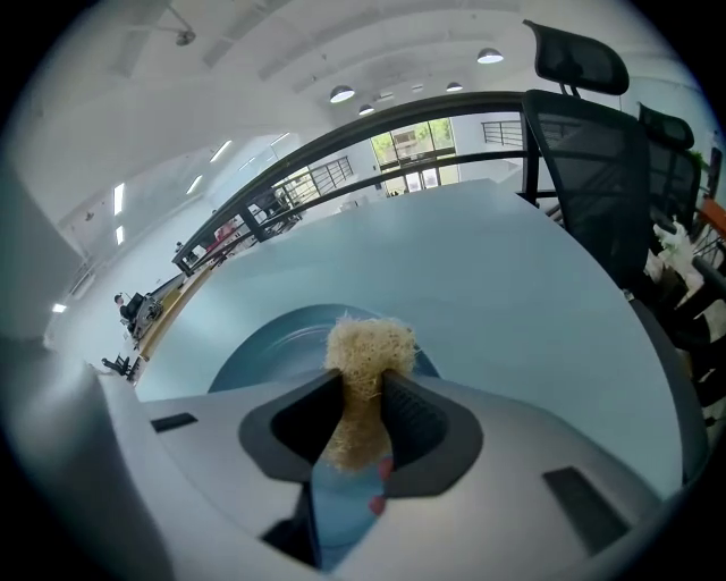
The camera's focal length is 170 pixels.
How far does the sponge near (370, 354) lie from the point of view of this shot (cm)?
10.3 centimetres
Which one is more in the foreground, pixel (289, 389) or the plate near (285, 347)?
pixel (289, 389)
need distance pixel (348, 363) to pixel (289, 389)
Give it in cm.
4.2 centimetres
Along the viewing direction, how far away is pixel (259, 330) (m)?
0.180 metres
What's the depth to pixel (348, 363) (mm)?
102 millimetres
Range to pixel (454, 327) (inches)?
5.5 inches
